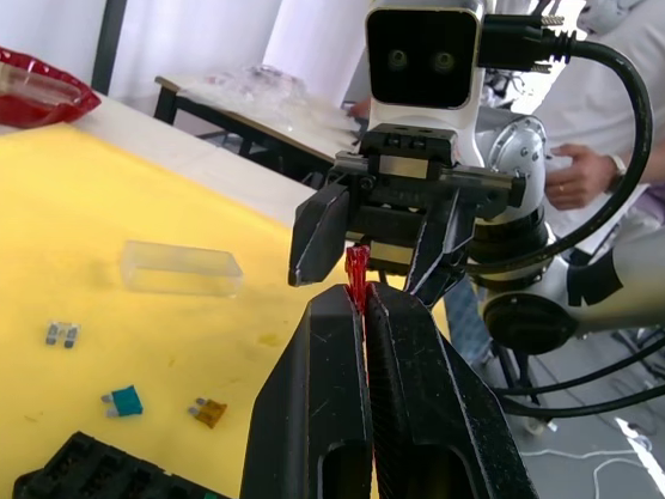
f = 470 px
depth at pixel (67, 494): 175 millimetres
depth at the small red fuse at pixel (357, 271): 98 millimetres
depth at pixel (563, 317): 349 millimetres
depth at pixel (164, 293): 364 millimetres
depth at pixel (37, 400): 239 millimetres
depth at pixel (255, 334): 364 millimetres
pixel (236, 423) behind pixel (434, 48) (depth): 103 millimetres
